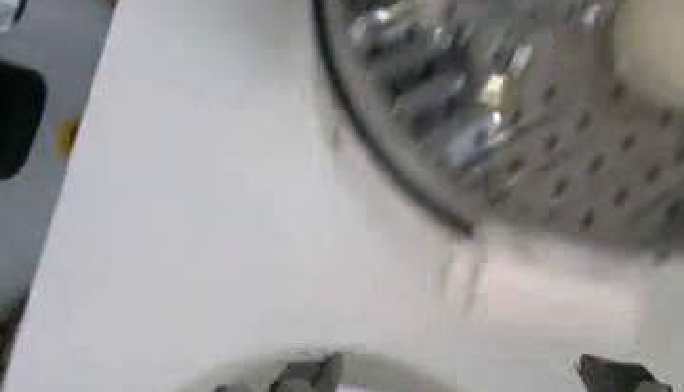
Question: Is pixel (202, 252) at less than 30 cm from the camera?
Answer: no

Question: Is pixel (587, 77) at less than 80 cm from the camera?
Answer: yes

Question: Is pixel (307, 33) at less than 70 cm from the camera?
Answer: yes

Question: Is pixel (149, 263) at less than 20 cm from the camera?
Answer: no

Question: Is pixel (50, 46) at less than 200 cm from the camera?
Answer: yes

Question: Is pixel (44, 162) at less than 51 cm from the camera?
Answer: no

